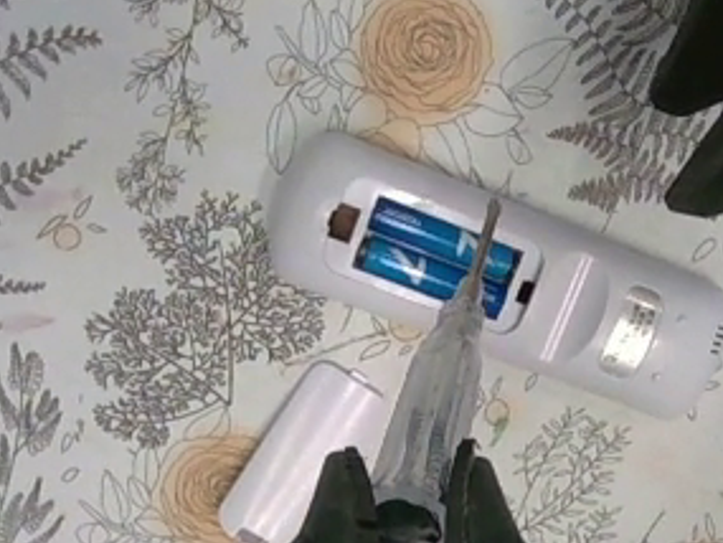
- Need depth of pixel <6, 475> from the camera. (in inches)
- 11.9 in
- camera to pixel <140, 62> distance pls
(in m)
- 0.288 m
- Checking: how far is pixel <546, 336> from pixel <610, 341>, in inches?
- 0.8 in
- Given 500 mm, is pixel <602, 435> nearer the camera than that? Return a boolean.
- True
